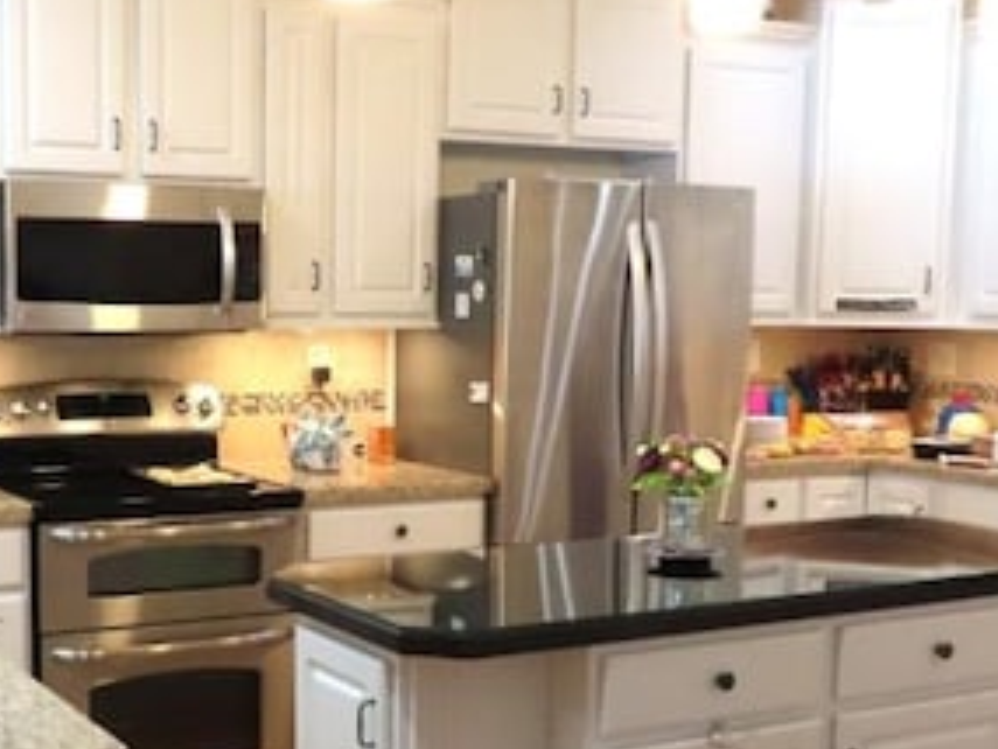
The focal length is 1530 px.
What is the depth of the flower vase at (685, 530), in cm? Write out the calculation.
Edge pixels: (684, 492), (684, 578)
True span ≈ 16.5 cm
Span in the image = 578 - 492 = 86 px
Depth = focal length · true span / span in the image = 1530 · 16.5 / 86 = 293.5 cm
